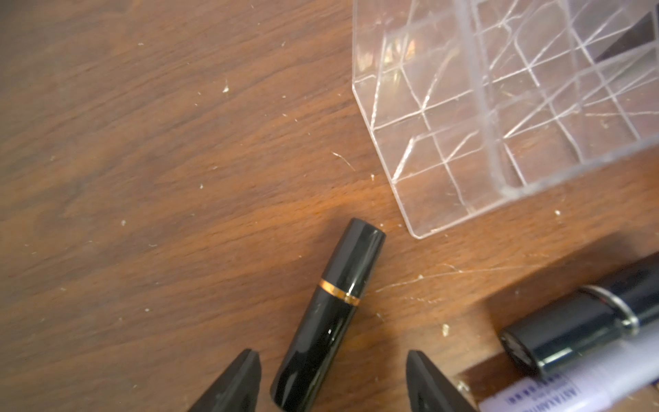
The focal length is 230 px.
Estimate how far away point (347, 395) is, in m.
0.108
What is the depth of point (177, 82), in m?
0.145
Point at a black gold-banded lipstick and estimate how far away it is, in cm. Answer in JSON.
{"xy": [339, 289], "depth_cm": 10.2}
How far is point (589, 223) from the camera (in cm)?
11.2
